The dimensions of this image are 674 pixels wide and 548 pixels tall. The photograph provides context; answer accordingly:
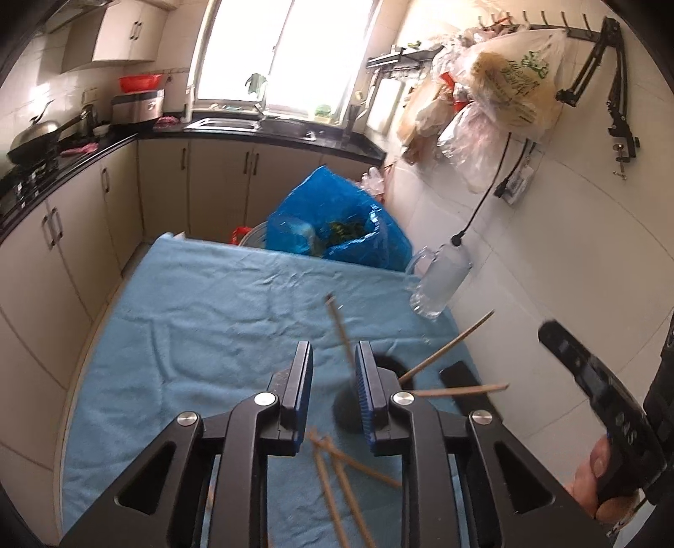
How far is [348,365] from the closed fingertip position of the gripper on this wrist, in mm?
293

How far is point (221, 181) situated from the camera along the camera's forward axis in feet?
4.192

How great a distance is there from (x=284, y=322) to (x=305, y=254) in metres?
0.383

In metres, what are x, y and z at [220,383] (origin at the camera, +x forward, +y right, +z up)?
(0.318, -0.160, -0.141)

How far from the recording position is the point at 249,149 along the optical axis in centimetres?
118.9

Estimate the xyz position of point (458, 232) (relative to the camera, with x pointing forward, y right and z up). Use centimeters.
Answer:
(73.7, 38.8, 15.7)

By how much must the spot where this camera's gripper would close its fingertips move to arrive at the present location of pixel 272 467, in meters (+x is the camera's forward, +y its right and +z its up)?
(0.124, -0.077, -0.194)

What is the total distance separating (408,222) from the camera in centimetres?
104.3

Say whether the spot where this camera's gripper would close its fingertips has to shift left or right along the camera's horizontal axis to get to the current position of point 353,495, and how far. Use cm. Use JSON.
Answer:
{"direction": "right", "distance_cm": 2.4}

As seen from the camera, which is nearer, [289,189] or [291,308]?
[291,308]

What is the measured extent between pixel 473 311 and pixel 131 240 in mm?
1775

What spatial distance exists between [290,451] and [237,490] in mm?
27

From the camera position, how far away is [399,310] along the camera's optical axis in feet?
1.782

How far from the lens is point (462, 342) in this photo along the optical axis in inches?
20.49

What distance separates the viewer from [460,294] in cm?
71.0

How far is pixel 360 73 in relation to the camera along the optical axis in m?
1.356

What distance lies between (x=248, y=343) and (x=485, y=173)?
0.699 m

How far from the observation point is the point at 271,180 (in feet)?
4.357

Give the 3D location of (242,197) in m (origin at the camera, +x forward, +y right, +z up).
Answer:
(1.366, -0.527, 0.483)

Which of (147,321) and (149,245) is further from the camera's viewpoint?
(149,245)

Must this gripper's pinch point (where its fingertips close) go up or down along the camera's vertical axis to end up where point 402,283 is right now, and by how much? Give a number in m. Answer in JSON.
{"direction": "up", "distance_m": 0.033}

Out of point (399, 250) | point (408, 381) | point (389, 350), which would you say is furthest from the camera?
point (399, 250)

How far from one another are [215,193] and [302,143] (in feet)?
1.853

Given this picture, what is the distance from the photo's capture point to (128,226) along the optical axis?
3.794ft

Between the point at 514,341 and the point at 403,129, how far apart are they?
0.893 m

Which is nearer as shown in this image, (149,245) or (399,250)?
(399,250)

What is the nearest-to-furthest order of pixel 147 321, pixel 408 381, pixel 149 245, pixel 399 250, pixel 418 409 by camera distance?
pixel 418 409
pixel 408 381
pixel 147 321
pixel 399 250
pixel 149 245
